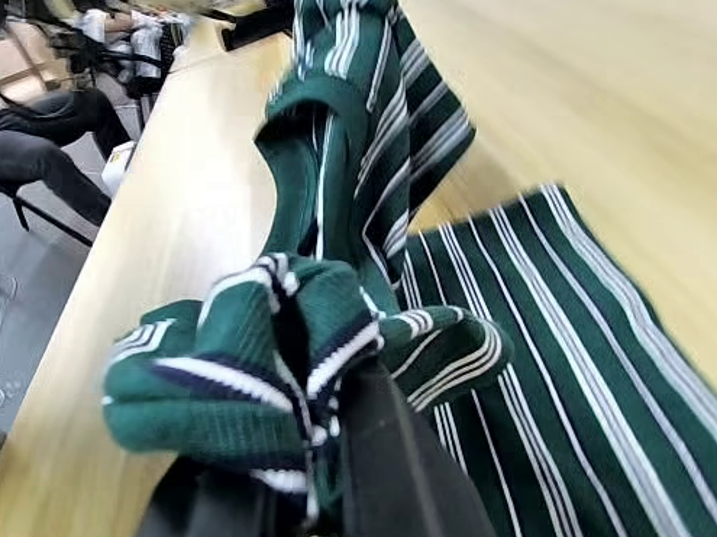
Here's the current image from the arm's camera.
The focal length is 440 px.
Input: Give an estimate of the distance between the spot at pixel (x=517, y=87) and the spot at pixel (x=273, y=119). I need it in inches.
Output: 14.1 in.
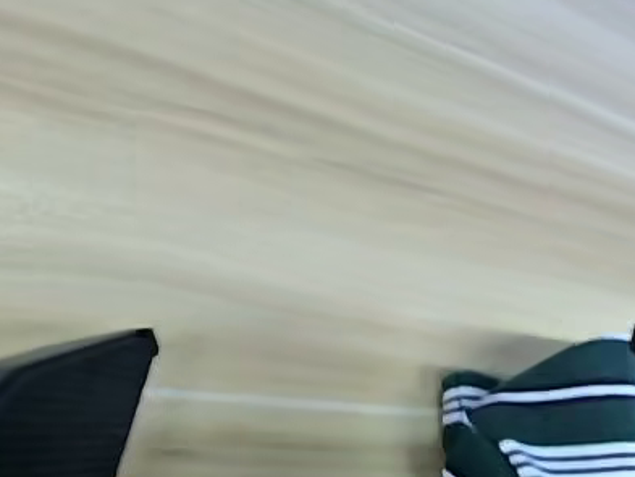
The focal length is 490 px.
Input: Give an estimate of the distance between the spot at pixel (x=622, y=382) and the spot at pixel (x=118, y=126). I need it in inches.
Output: 6.8 in.
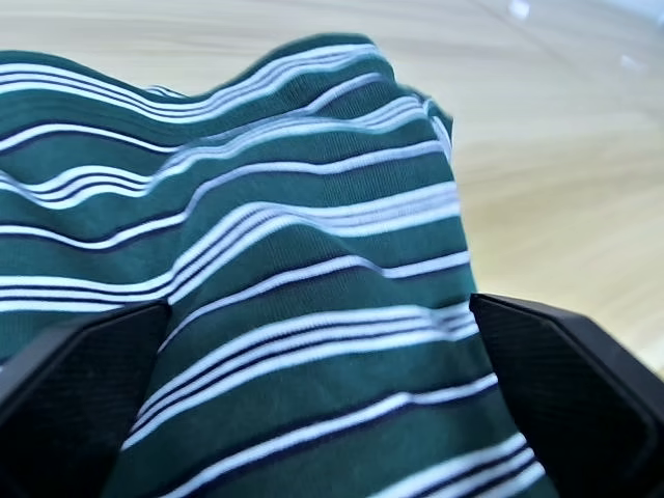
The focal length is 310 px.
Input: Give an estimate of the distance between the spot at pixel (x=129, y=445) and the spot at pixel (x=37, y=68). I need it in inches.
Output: 6.4 in.
